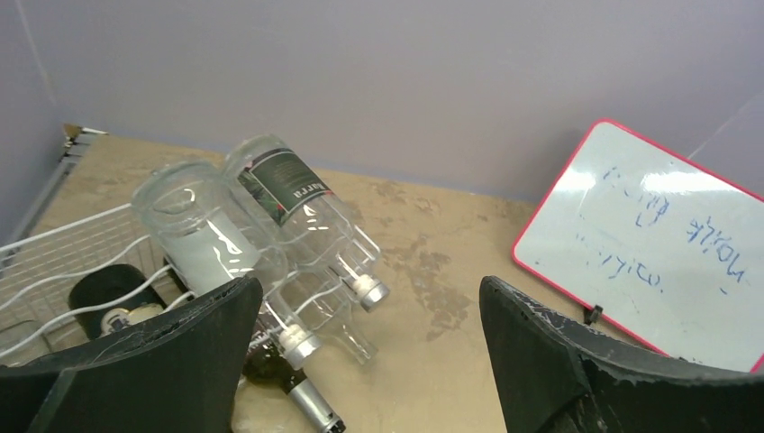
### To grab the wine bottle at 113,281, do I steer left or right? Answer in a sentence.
In the photo, the wine bottle at 113,281 is found to the left of the gripper.

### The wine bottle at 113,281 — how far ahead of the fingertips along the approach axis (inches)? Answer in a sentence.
The forward offset of the wine bottle at 113,281 from the gripper's fingertips along the approach axis is 5.8in.

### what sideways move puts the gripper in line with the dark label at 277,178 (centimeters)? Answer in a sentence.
The TCP must translate sideways to align with the dark label at 277,178, by 11.0cm left.

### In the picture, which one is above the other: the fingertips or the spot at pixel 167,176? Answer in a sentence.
In the picture, the spot at pixel 167,176 is above the fingertips.

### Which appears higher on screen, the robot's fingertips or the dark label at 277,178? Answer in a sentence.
In the photo, the dark label at 277,178 appears higher than the robot's fingertips.

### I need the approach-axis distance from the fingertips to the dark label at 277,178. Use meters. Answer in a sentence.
The approach depth from the fingertips to the dark label at 277,178 is about 0.228m.

